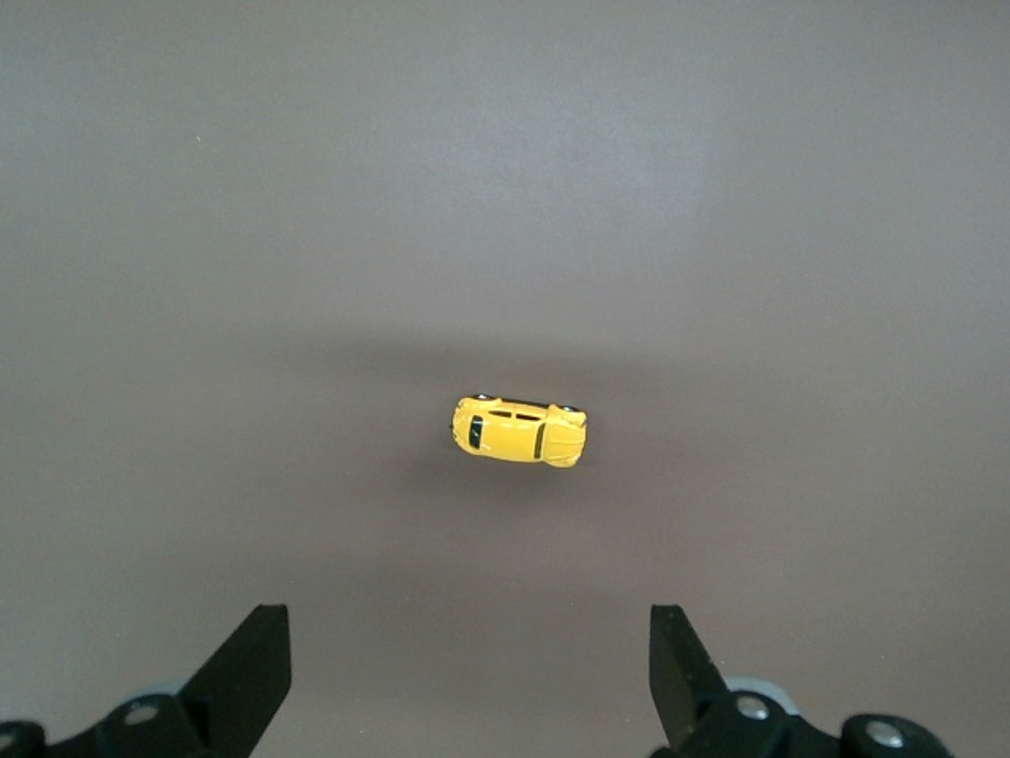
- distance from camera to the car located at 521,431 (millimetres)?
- 465 mm.
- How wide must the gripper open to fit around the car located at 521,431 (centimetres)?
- 4.8 cm.
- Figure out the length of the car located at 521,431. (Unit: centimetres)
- 10.7 cm.
